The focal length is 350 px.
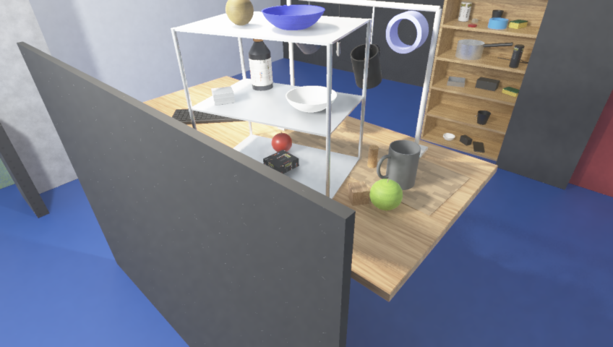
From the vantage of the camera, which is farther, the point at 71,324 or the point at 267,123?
the point at 71,324

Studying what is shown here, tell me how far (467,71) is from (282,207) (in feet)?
8.415

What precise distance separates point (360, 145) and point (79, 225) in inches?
70.24

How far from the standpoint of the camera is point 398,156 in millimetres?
935

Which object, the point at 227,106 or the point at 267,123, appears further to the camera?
the point at 227,106

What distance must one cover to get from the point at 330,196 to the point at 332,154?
0.227 meters

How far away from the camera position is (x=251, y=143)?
4.003ft

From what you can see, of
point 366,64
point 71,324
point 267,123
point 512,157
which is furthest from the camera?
point 512,157

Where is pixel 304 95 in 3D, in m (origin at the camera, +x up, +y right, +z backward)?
(0.217, -0.005, -0.984)

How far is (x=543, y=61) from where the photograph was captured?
6.588 feet

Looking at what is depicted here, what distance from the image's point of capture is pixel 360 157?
44.14 inches

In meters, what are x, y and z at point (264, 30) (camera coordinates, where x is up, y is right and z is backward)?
(0.331, -0.098, -0.819)

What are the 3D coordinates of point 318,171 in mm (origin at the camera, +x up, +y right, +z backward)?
(5, 36, -1064)

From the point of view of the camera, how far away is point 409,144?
990 millimetres

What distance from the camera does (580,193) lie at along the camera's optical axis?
2188mm

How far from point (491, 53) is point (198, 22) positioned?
2242 millimetres

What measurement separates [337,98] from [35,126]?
2073 millimetres

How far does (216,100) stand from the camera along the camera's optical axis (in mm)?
970

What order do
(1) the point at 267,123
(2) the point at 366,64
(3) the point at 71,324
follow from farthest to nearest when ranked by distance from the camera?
(3) the point at 71,324 > (2) the point at 366,64 > (1) the point at 267,123

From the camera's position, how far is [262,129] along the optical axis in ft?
4.345

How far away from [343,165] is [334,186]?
11.5cm

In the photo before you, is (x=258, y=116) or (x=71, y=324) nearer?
(x=258, y=116)

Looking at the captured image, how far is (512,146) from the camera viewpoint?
2318 mm
